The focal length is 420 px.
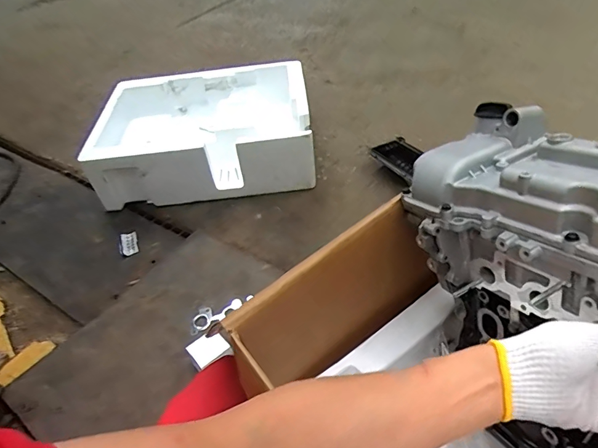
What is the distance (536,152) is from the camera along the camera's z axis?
557 millimetres

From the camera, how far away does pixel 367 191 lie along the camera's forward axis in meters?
1.414

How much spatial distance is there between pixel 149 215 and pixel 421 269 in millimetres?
969

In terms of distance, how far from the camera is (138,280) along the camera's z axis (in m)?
1.179

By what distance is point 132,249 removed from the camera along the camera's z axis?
1275mm

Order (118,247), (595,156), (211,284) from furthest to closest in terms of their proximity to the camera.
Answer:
(118,247)
(211,284)
(595,156)

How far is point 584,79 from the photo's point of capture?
167.7cm

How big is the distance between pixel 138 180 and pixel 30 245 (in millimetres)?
399

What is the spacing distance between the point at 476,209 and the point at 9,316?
122.3cm

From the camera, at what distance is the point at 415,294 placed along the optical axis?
30.11 inches

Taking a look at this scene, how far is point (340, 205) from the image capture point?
1405 millimetres

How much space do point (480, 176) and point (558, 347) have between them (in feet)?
0.819

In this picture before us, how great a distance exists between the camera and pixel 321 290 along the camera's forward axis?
0.579 m

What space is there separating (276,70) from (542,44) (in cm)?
111.3

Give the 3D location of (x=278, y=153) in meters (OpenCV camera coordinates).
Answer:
(-0.065, -0.218, 1.294)

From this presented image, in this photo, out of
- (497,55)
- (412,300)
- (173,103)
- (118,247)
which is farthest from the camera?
(497,55)

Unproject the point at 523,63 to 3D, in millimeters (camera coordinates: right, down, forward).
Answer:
(950, -678, 1768)

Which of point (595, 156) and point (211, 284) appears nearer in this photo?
point (595, 156)

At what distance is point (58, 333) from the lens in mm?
1108

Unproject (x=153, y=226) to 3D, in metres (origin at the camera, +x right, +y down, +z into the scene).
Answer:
(-0.472, 0.009, 1.353)

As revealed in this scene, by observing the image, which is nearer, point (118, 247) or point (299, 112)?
point (118, 247)

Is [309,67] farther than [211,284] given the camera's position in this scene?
Yes

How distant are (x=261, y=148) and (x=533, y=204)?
0.900 m
